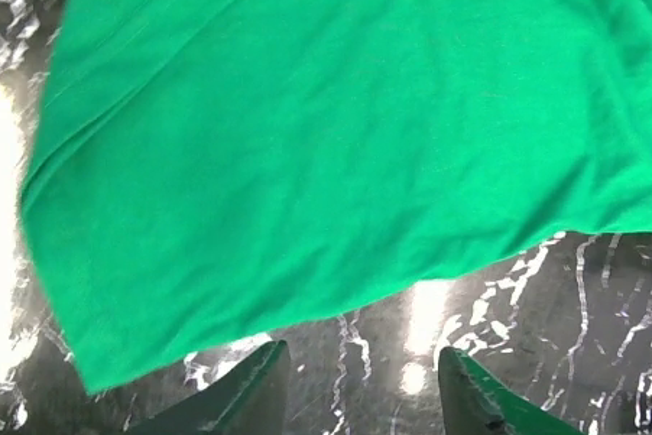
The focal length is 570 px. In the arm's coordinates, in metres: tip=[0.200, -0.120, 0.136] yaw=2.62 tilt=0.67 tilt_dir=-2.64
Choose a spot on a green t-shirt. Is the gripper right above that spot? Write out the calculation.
Green t-shirt: at (383, 123)
Where the gripper would land: (261, 251)
Gap right in the picture ≈ 0.059 m
Gap up in the picture ≈ 0.057 m
Picture right, in the arm's axes = (cos(yaw), sin(yaw)) = (cos(2.62), sin(2.62)) = (-0.867, 0.498)
Picture up, in the arm's axes = (-sin(yaw), cos(yaw)) = (-0.498, -0.867)
Move = gap right * picture right + gap up * picture up = 0.059 * (-0.867, 0.498) + 0.057 * (-0.498, -0.867) = (-0.080, -0.020) m
New position = tip + move = (0.200, -0.120) + (-0.080, -0.020) = (0.120, -0.140) m
Distance to move = sqrt((-0.080)^2 + (-0.020)^2) = 0.082 m
Lined up (within 0.02 m)? 0.082 >= 0.02, so no
